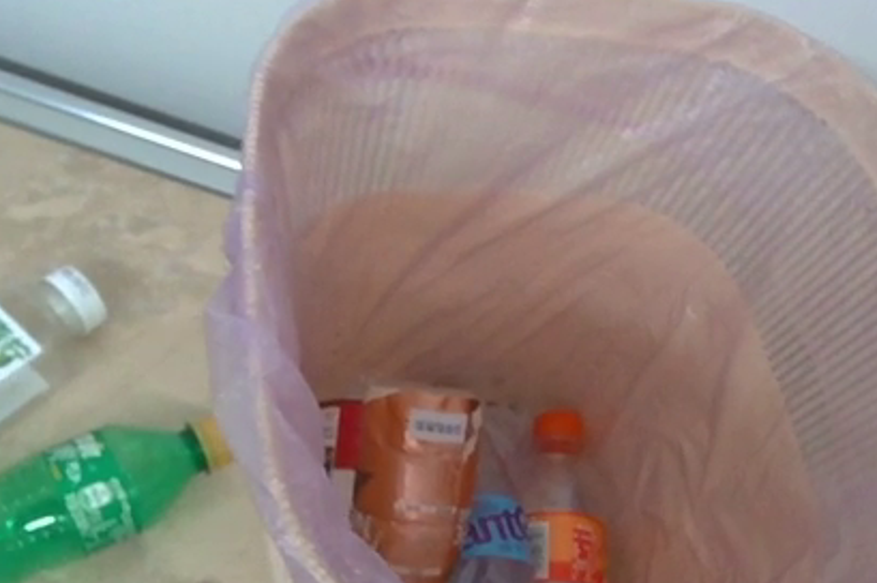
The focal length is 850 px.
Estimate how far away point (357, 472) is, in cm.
40.9
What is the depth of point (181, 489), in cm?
46.9
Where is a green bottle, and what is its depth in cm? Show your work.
Location: (93, 489)
Opposite edges: (50, 449), (95, 549)
Size in the image = √((95 − 50)² + (549 − 449)²) = 110 px
Actual size ≈ 5.6 cm
Distance from the camera = focal length × actual size ÷ size in the image = 850 × 5.6 ÷ 110 = 43.3 cm
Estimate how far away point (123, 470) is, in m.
0.434
